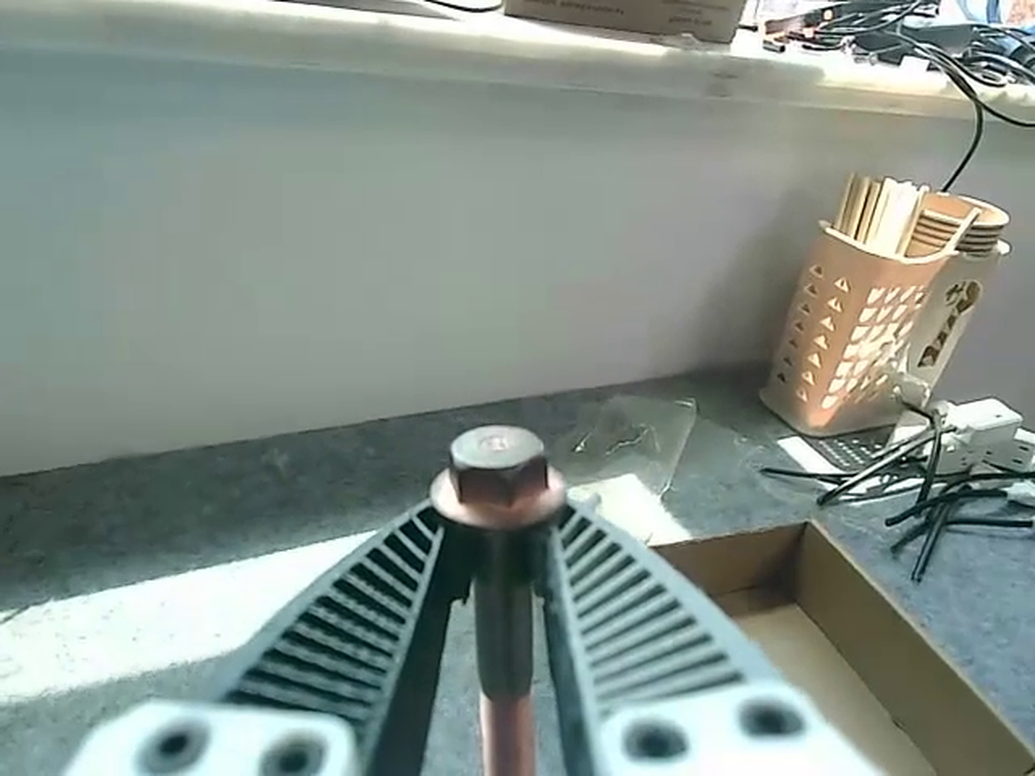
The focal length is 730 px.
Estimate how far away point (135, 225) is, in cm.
39.6
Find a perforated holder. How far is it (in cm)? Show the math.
Pixel: (857, 299)
Endpoints: (819, 435), (880, 254)
Size in pixels = √((880 − 819)² + (435 − 254)²) = 191 px
Actual size ≈ 15.2 cm
Distance = focal length × actual size / size in pixels = 730 × 15.2 / 191 = 58.1 cm
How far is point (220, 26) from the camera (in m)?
0.34
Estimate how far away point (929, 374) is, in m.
0.61
